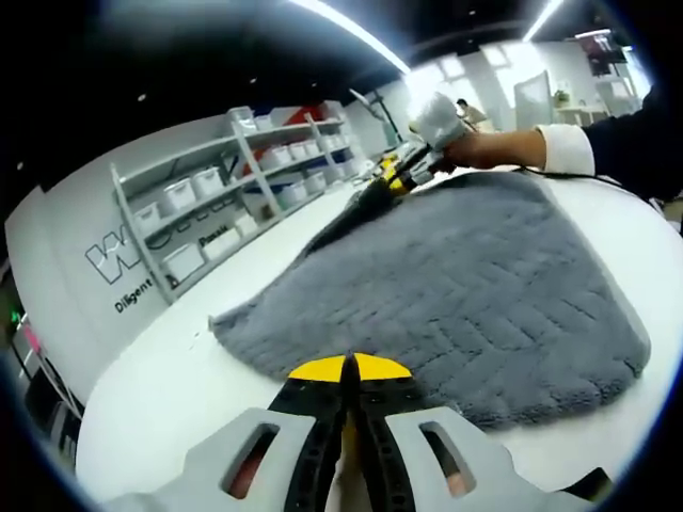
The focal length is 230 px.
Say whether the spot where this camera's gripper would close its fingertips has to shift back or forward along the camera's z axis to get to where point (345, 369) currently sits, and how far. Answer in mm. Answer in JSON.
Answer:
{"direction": "back", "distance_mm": 25}

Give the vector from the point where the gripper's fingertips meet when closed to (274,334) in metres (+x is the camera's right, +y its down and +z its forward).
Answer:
(-0.056, 0.016, 0.050)

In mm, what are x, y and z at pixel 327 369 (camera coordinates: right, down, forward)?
(-8, 53, 94)

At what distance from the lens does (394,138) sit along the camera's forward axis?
1909 mm

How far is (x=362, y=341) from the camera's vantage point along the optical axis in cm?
12.7

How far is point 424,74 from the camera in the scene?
4188 mm

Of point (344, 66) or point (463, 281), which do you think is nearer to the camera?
point (463, 281)

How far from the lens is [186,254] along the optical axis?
1.796 metres

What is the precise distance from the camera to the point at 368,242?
0.262 m

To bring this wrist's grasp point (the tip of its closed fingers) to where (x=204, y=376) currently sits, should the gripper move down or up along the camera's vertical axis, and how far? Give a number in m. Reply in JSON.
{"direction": "down", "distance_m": 0.079}

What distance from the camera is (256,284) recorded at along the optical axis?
1.232 feet

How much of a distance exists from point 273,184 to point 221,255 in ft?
5.522

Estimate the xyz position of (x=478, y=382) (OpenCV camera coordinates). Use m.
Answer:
(0.058, 0.056, 0.075)

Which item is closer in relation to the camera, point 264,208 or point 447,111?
point 447,111

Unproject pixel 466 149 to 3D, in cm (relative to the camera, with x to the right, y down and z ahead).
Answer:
(18.1, -15.6, 27.8)

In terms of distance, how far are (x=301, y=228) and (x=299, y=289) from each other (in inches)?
17.70

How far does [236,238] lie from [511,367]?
2.568 metres

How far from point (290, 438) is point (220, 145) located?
274.3 cm

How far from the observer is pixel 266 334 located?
0.592 ft

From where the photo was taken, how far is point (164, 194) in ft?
4.887

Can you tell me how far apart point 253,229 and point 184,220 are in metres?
0.870

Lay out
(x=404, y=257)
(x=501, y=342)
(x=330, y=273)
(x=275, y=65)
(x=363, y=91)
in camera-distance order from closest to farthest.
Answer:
(x=501, y=342), (x=404, y=257), (x=330, y=273), (x=275, y=65), (x=363, y=91)

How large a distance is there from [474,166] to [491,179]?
0.064 m

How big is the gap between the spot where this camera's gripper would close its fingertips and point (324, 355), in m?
0.016

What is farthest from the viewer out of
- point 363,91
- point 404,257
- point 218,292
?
point 363,91

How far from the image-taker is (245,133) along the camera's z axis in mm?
2297

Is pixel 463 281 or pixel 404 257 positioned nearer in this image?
pixel 463 281
